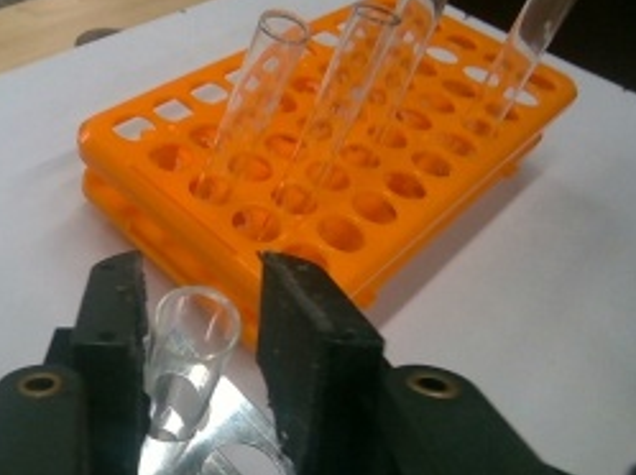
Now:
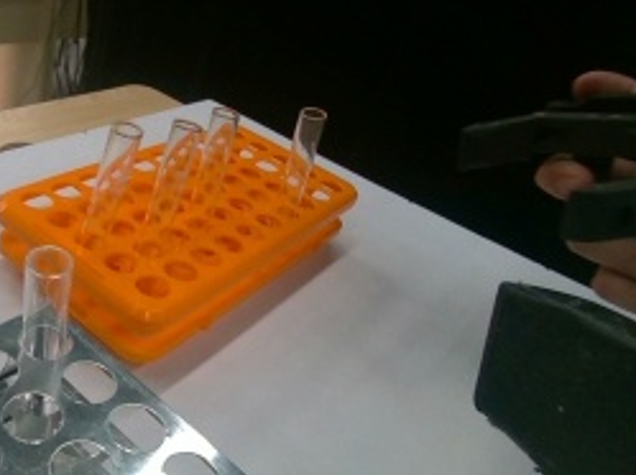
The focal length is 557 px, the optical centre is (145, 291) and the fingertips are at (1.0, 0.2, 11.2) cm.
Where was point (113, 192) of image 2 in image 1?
[244, 114]
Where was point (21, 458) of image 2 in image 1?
out of view
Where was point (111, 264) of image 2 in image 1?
[238, 225]
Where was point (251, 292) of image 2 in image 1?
[422, 245]
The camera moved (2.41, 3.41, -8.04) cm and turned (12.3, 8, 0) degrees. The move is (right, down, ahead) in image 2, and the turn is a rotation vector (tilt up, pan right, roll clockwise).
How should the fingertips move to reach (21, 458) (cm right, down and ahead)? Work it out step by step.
In image 1: out of view, so can't triangulate
Depth by eye ≈ 16.1 cm
Right of the camera = (x − centre x) × depth / focal length = (21 − 145) × 16.1 / 557 = -3.6 cm
Down from the camera = (y − centre y) × depth / focal length = (458 − 291) × 16.1 / 557 = 4.8 cm
Offset = (right, down, depth) − fingertips = (-3.6, 4.8, 16.1) − (1.0, 0.2, 11.2) = (-4.6, 4.6, 4.9) cm
Between the fingers? no
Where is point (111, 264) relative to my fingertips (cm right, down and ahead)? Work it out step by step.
In image 1: (238, 225)
Lens distortion: small
With the camera's turn undone = (238, 225) rotated by (-12.3, -8, 0) degrees = (159, 345)
Disparity in y = 345 − 264 = 81 px
Pixels from centre = 345 − 291 = 54 px
Depth = (focal length × move down − pixels from centre × move ahead) / disparity = (557 × 3.41 − 54 × (-8.04)) / 81 = (1899.37 − (-434.16)) / 81 = 2333.53 / 81 = 28.8 cm
Right of the camera = (x − centre x) × depth / focal length = (111 − 145) × 28.8 / 557 = -1.8 cm
Down from the camera = (y − centre y) × depth / focal length = (264 − 291) × 28.8 / 557 = -1.4 cm
Offset = (right, down, depth) − fingertips = (-1.8, -1.4, 28.8) − (1.0, 0.2, 11.2) = (-2.8, -1.6, 17.6) cm
Between the fingers? no
